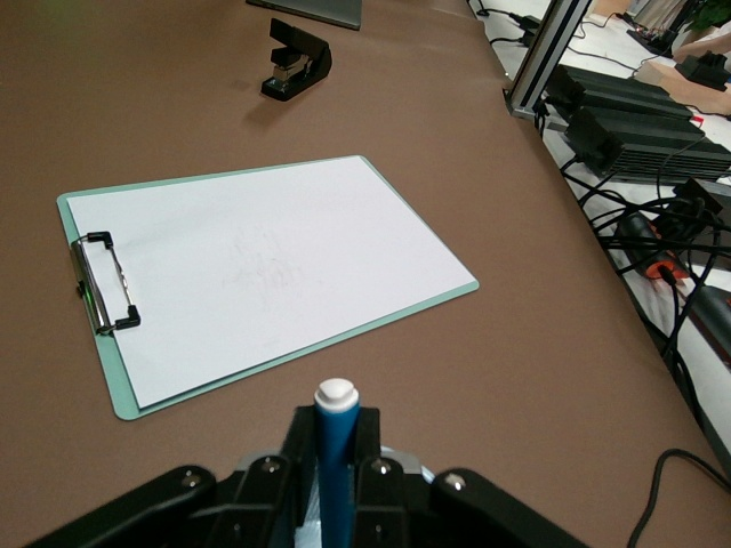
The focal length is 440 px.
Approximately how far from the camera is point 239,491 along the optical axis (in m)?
0.11

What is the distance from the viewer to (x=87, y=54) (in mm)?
538

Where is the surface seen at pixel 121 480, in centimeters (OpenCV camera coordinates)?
(-13.4, 11.1, 23.8)

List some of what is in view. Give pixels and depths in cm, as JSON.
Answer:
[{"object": "marker", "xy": [336, 457], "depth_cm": 14.7}]

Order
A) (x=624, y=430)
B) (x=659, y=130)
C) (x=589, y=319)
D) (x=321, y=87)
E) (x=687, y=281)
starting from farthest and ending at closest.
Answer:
(x=659, y=130) → (x=321, y=87) → (x=687, y=281) → (x=589, y=319) → (x=624, y=430)

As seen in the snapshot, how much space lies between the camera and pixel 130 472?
24.2 centimetres

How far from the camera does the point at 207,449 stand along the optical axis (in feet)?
0.85

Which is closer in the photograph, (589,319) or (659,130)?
(589,319)

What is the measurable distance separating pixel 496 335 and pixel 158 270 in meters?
0.28

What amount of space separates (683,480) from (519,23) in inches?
48.41

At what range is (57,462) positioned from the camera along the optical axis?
23.7cm

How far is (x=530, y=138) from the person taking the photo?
0.69m

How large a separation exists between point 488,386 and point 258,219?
0.803 feet

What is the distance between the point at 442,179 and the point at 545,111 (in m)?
0.36

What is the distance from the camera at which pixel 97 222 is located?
1.169 feet

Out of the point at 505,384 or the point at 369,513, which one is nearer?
the point at 369,513

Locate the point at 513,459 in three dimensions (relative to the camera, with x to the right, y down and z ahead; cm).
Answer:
(10.0, 12.7, 30.4)

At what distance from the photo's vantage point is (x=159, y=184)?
1.333 feet
